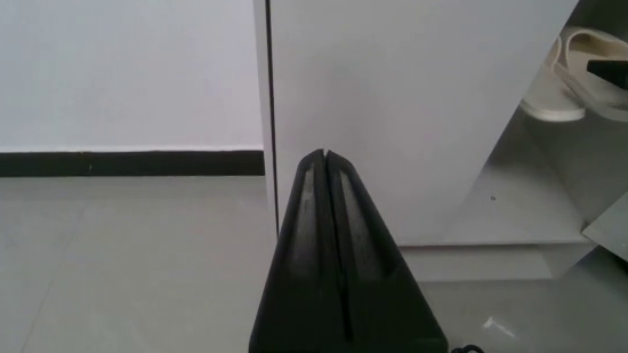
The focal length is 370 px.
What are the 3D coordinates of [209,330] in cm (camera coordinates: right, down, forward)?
(-14.3, 20.9, 48.7)

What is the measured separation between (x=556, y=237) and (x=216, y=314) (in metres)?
0.46

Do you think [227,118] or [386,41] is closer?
[386,41]

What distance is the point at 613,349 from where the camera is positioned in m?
0.53

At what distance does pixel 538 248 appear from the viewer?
0.59 meters

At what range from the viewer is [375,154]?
335 mm

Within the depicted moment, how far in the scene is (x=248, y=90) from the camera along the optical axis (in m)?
0.53

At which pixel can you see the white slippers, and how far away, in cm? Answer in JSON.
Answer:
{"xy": [581, 72], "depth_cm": 36.9}

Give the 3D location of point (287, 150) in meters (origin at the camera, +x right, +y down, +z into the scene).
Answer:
(-0.025, -0.023, 0.321)

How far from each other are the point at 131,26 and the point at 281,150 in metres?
0.29

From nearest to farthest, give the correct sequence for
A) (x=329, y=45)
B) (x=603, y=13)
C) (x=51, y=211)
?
(x=329, y=45) → (x=603, y=13) → (x=51, y=211)

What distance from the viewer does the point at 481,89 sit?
0.29 m

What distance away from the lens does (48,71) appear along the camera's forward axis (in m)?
0.48

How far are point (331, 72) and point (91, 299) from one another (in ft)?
1.55

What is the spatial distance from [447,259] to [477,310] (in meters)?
0.08

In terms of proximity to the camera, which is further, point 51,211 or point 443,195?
point 51,211

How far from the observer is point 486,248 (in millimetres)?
582

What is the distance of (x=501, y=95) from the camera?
29.3cm
